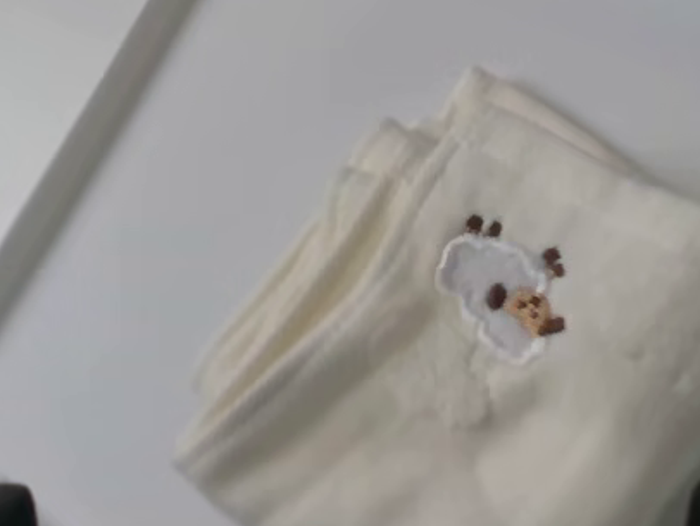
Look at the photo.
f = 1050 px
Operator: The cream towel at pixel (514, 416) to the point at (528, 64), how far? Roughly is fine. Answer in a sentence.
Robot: Measured in 3D, the distance from the cream towel at pixel (514, 416) to the point at (528, 64) is 12 cm.
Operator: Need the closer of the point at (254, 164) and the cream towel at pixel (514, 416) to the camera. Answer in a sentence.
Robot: Between the point at (254, 164) and the cream towel at pixel (514, 416), the one more in the foreground is the cream towel at pixel (514, 416).
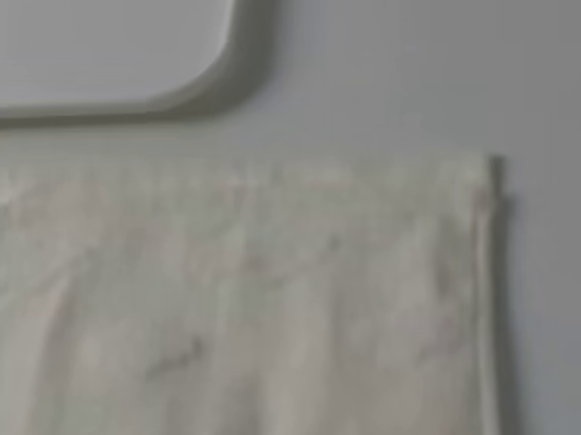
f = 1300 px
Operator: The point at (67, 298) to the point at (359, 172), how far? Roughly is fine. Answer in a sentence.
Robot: Measured in 3D, the distance from the point at (67, 298) to the point at (359, 172) is 11 cm.
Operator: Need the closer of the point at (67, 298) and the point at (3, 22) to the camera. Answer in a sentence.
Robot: Between the point at (67, 298) and the point at (3, 22), the one more in the foreground is the point at (67, 298).
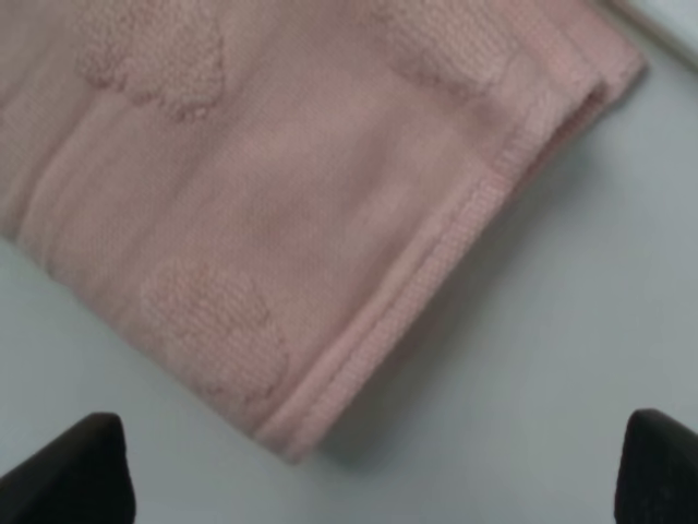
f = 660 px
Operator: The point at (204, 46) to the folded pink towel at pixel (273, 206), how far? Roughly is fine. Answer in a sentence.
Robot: Measured in 3D, the distance from the point at (204, 46) to the folded pink towel at pixel (273, 206) is 4 cm.
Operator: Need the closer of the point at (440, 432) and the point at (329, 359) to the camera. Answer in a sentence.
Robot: Between the point at (440, 432) and the point at (329, 359), the one more in the foreground is the point at (329, 359).
